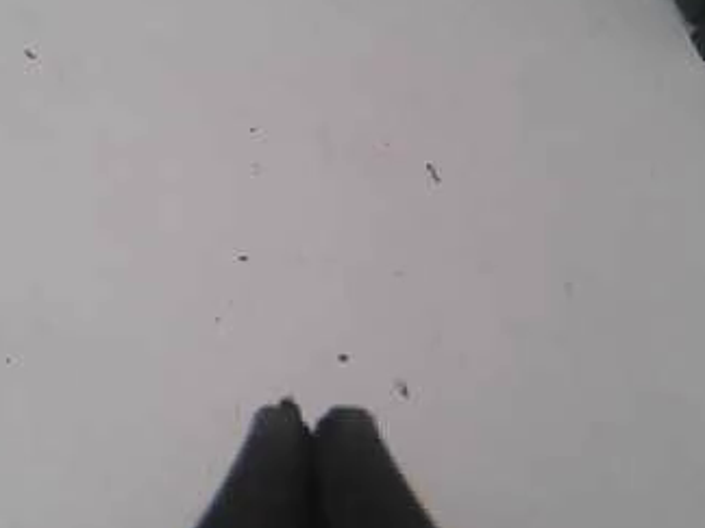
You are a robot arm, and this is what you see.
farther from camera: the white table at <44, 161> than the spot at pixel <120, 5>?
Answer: Nope
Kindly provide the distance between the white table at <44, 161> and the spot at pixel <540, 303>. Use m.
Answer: About 0.160 m
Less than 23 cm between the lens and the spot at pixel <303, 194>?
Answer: Nope
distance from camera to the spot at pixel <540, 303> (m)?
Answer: About 0.313 m
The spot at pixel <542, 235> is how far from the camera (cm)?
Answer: About 33.1 cm
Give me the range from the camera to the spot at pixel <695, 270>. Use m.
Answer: About 0.327 m
